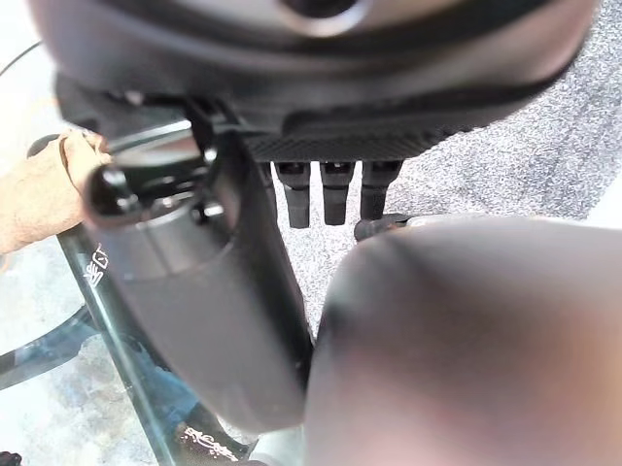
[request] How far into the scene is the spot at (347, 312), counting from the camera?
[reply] approximately 3.8 inches
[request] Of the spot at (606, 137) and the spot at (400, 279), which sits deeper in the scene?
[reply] the spot at (606, 137)
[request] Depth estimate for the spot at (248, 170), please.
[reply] approximately 2.6 inches
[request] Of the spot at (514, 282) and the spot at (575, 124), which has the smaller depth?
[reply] the spot at (514, 282)
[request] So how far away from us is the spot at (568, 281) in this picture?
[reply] approximately 3.1 inches
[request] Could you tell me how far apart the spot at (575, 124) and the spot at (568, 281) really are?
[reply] approximately 25.2 inches
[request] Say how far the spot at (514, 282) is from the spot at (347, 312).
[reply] approximately 1.9 inches
